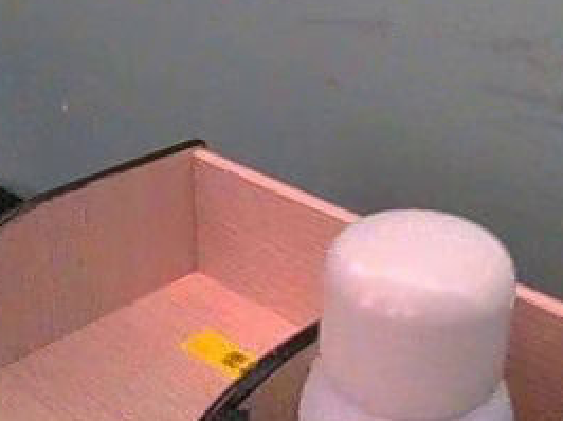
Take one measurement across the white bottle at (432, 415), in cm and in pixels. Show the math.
True span ~ 4.2 cm
Edges: (297, 413), (513, 417)
Span in the image = sqrt((513 - 297)**2 + (417 - 413)**2) = 216 px
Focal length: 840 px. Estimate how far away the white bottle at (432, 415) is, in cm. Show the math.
Distance from the camera = focal length * true span / span in the image = 840 * 4.2 / 216 = 16.3 cm
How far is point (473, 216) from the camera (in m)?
0.352
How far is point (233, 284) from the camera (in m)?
0.327
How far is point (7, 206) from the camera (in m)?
0.548
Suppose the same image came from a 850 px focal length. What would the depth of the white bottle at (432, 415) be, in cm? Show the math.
Distance from the camera = focal length * true span / span in the image = 850 * 4.2 / 216 = 16.5 cm
